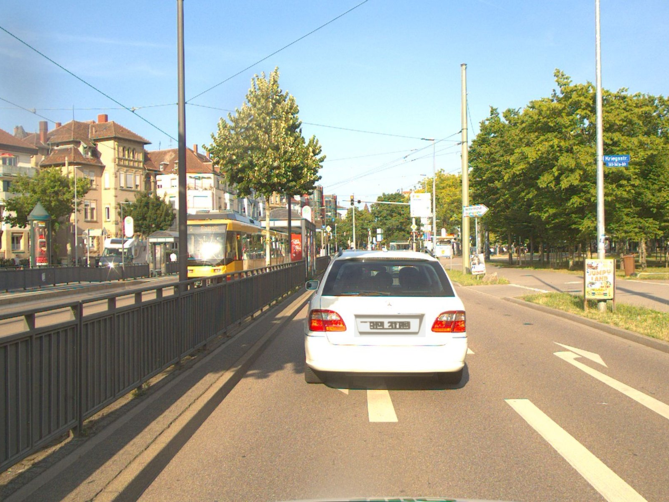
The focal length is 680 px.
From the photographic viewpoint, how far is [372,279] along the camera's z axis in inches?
328

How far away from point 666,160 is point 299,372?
3047cm

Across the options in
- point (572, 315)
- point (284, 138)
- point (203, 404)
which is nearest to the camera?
point (203, 404)

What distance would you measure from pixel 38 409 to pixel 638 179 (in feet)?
105

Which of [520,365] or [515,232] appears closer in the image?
[520,365]

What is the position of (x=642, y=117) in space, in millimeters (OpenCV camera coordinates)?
(14889, -6130, 31897)

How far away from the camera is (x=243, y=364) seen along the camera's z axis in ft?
27.1

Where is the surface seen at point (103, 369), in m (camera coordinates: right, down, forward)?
(-1.82, 0.89, 5.44)

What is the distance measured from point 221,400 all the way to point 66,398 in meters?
2.15

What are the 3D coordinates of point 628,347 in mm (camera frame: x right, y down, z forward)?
(4601, 1432, 10388)

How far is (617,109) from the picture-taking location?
32797mm

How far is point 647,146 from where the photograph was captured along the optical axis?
3227cm

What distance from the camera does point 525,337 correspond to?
11.6 metres

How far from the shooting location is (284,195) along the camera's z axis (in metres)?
19.7

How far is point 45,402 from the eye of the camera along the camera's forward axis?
441 cm

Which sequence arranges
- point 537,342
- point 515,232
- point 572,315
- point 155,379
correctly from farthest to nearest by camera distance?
point 515,232 → point 572,315 → point 537,342 → point 155,379

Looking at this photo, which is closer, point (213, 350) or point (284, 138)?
point (213, 350)

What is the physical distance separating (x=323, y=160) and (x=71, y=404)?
54.1 feet

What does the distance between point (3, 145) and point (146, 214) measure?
16287mm

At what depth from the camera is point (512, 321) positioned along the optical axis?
14129mm

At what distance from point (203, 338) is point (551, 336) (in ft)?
19.9

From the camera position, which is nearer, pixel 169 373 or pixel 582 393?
pixel 582 393

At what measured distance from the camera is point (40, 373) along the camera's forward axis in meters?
4.42
